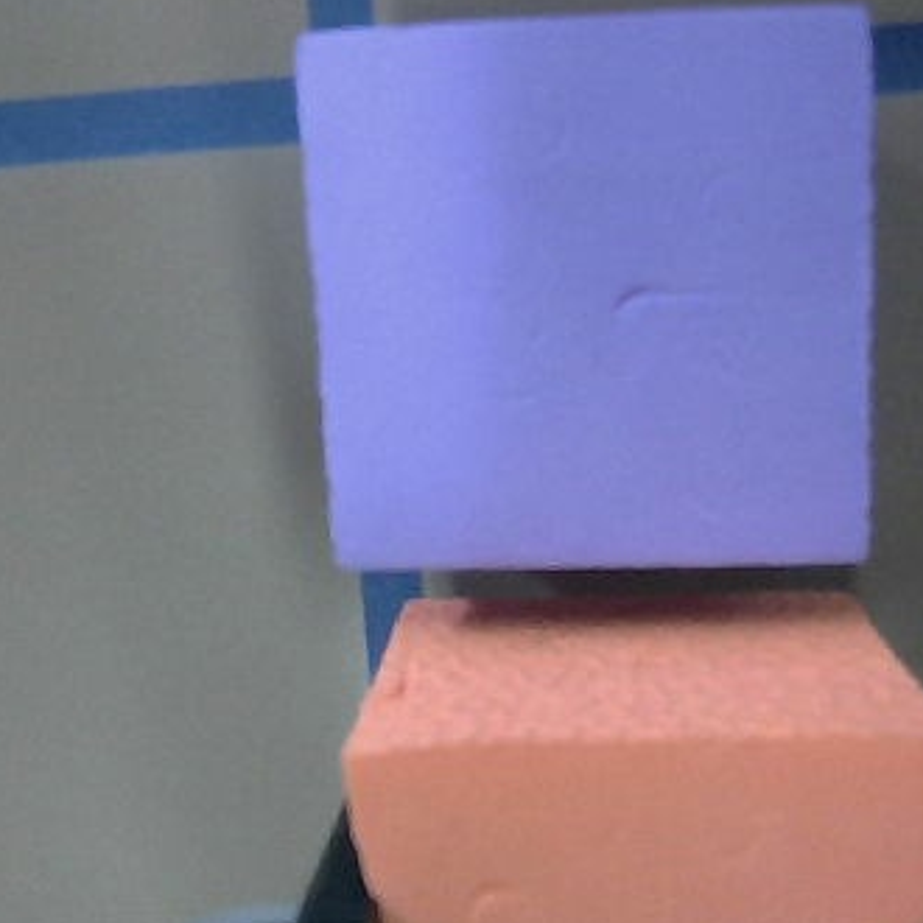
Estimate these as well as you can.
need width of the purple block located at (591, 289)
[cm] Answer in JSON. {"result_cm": 5.9}
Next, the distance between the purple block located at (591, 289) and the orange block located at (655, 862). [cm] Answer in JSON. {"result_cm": 5.9}
